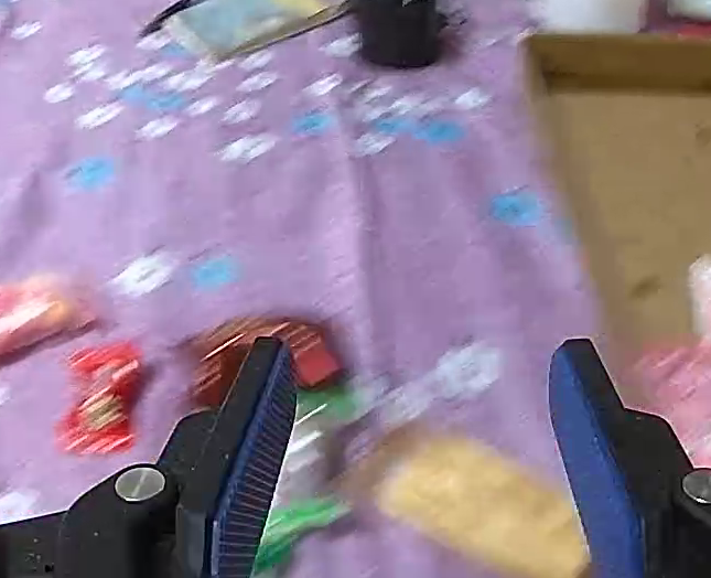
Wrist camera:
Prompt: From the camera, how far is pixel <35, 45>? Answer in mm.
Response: 459

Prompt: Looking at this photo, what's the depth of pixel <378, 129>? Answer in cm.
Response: 36.8

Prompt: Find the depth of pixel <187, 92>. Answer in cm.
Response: 40.7

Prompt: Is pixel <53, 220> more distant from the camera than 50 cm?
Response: no

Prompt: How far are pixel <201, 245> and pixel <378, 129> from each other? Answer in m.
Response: 0.123

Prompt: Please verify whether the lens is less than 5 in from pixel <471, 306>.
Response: no

